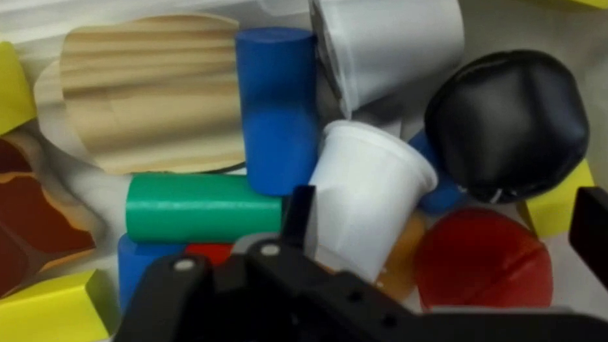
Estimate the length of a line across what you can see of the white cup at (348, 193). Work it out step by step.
Actual span ≈ 3.9 cm
Opposite edges: (313, 172), (404, 227)
Apparent span = √((404 - 313)² + (227 - 172)²) = 106 px
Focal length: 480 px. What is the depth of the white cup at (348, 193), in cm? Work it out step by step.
Depth = focal length · actual span / apparent span = 480 · 3.9 / 106 = 17.7 cm
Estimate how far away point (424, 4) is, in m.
0.162
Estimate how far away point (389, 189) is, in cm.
16.8
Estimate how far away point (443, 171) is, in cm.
18.7
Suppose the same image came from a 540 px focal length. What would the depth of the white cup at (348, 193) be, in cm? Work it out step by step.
Depth = focal length · actual span / apparent span = 540 · 3.9 / 106 = 19.9 cm
